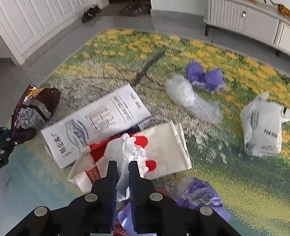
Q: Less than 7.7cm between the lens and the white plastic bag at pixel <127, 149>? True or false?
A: False.
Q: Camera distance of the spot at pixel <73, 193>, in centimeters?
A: 16.9cm.
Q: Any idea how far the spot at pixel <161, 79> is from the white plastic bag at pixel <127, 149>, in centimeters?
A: 17.3cm.
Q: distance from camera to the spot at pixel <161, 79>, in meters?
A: 0.267m.
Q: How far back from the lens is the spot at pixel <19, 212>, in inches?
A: 5.8in.
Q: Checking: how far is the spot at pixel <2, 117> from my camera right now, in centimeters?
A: 97.1cm.
